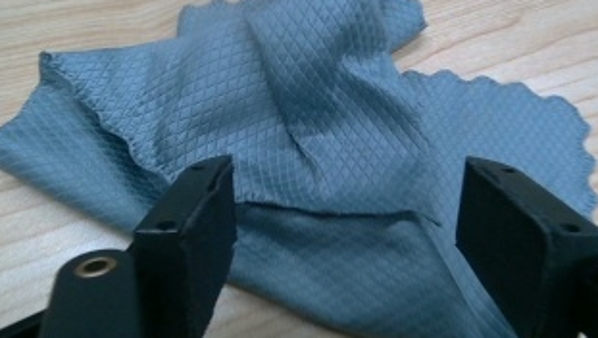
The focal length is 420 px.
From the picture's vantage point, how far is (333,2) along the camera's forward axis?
0.13 metres

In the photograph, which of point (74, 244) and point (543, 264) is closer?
point (543, 264)

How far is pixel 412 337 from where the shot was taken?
10.6 centimetres

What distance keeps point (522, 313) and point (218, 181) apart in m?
0.06

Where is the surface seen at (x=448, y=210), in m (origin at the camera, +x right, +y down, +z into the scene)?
(0.039, 0.011, 0.107)

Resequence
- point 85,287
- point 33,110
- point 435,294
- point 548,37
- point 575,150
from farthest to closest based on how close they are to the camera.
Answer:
point 548,37 > point 575,150 > point 33,110 > point 435,294 > point 85,287

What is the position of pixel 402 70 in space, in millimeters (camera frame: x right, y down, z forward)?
(39, -37, 154)

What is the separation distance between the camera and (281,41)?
125 mm

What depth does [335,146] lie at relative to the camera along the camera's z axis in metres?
0.13

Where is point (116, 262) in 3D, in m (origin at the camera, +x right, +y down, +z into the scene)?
(-0.029, 0.015, 0.067)

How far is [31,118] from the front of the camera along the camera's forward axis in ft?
0.42

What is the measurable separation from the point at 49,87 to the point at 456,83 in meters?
0.13

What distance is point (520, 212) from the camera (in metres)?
0.07

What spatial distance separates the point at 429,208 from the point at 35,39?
15.6 centimetres

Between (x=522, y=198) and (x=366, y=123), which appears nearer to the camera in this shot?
(x=522, y=198)

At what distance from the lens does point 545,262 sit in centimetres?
6.7

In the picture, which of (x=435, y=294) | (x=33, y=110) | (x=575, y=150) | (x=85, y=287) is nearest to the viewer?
(x=85, y=287)

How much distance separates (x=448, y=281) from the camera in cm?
9.0

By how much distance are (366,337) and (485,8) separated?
13.8 centimetres

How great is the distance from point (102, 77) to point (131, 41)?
0.04m

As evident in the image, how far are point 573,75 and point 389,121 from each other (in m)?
0.08

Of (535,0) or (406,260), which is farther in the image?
(535,0)

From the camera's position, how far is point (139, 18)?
0.541 ft
